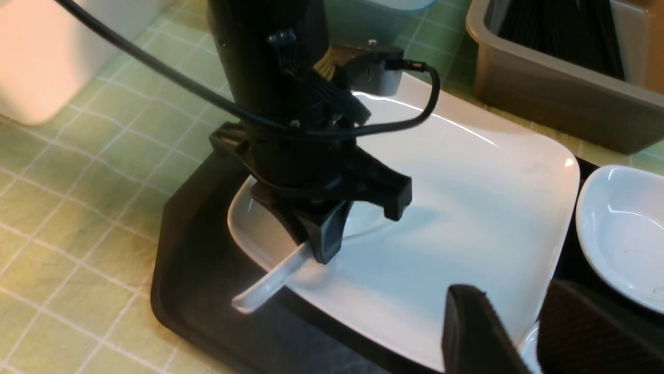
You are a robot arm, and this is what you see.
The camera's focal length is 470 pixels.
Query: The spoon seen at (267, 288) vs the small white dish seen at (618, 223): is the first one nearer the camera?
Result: Yep.
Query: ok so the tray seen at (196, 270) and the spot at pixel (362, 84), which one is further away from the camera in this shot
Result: The tray seen at (196, 270).
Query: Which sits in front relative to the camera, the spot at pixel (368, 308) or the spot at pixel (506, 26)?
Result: The spot at pixel (368, 308).
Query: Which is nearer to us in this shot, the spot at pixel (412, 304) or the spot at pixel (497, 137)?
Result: The spot at pixel (412, 304).
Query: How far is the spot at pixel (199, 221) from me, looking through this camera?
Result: 37.5 centimeters.
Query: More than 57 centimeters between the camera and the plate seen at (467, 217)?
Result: Nope.
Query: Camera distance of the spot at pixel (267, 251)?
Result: 37.3 centimeters.
